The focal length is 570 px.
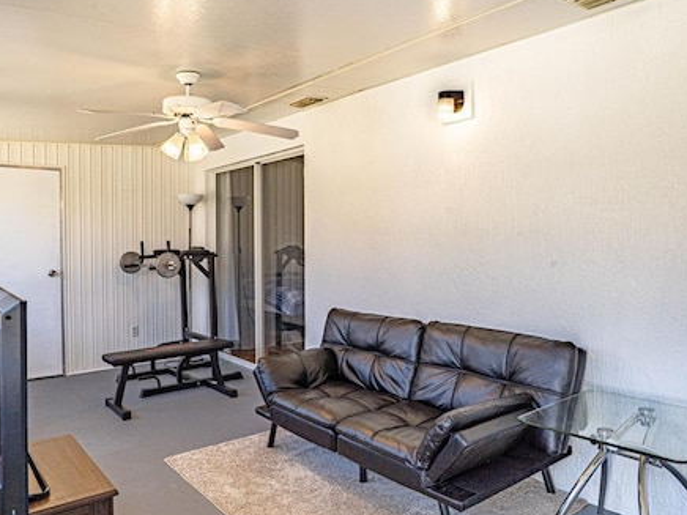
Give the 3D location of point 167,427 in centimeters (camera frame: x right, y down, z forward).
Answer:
(-126, 122, 405)

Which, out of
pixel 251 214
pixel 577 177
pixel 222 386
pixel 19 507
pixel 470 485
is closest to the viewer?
pixel 19 507

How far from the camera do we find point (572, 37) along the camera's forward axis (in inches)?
116

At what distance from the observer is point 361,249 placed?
4.30 m

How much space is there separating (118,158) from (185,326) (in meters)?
2.01

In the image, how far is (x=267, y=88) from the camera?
4073 millimetres

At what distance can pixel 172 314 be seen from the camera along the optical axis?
6644 mm

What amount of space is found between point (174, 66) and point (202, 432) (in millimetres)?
2442

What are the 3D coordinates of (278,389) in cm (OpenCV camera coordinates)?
(-40, 80, 346)

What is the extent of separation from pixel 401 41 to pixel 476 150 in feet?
2.59

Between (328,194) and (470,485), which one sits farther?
(328,194)

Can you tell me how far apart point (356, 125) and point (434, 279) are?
137cm

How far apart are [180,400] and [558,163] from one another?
136 inches

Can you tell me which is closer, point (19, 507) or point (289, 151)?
point (19, 507)

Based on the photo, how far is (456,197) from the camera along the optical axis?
11.7ft

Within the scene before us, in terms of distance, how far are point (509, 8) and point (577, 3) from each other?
0.31 metres

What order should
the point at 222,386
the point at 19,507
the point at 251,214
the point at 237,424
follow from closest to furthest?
1. the point at 19,507
2. the point at 237,424
3. the point at 222,386
4. the point at 251,214

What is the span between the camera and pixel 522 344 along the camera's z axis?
2994mm

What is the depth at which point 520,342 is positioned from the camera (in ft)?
9.87

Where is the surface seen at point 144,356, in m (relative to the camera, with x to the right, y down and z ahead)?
(-1.63, 0.81, 4.62)

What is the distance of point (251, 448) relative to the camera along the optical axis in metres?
3.63

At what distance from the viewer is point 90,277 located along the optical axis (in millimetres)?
6082

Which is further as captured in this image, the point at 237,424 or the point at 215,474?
the point at 237,424
